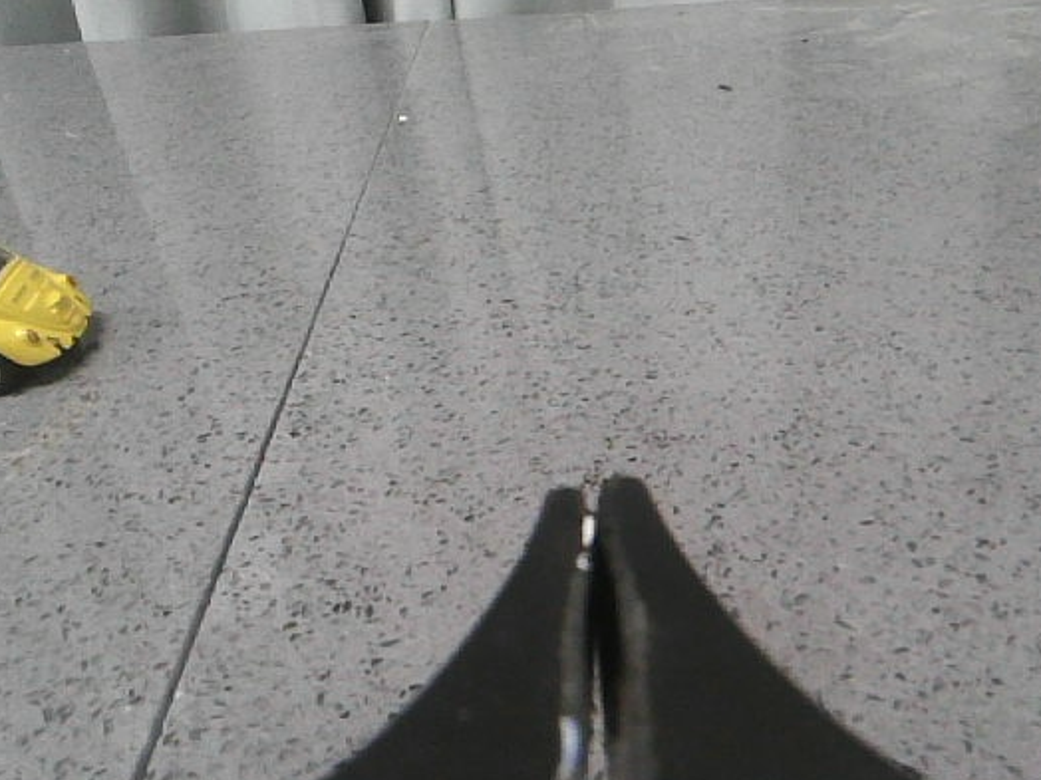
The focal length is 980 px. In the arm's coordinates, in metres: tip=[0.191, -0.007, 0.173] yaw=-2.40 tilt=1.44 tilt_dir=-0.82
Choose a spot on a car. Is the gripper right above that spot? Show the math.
Car: at (22, 312)
Where the gripper would land: below the picture
Gap right in the picture ≈ -0.170 m
Gap up in the picture ≈ 0.160 m
Picture right, in the arm's axes = (cos(yaw), sin(yaw)) = (cos(-2.40), sin(-2.40)) = (-0.737, -0.675)
Picture up, in the arm's axes = (-sin(yaw), cos(yaw)) = (0.675, -0.737)
Move = gap right * picture right + gap up * picture up = -0.170 * (-0.737, -0.675) + 0.160 * (0.675, -0.737) = (0.233, -0.003) m
Target = tip + move = (0.191, -0.007) + (0.233, -0.003) = (0.424, -0.010) m
Distance to move = sqrt(0.233^2 + (-0.003)^2) = 0.233 m
Lined up (within 0.02 m)? 0.233 >= 0.02, so no
